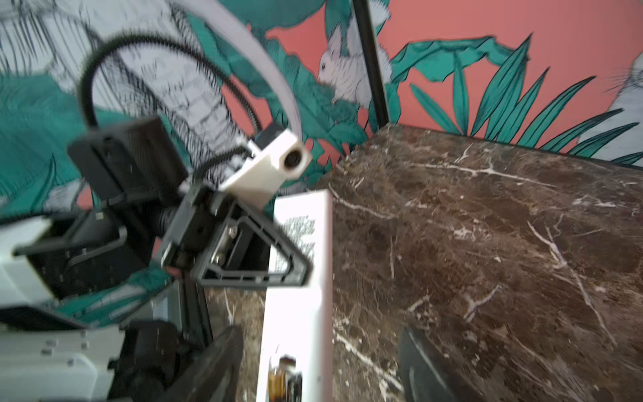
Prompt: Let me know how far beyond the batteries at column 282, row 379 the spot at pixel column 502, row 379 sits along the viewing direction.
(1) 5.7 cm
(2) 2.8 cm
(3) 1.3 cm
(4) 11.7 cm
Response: 4

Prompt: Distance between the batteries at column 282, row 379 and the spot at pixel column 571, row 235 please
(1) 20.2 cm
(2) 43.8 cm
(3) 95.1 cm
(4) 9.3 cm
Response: 2

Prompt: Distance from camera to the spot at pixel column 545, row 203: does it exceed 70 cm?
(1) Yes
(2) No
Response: 2

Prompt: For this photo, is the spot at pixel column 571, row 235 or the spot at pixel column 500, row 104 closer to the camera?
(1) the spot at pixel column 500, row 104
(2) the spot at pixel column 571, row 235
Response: 2

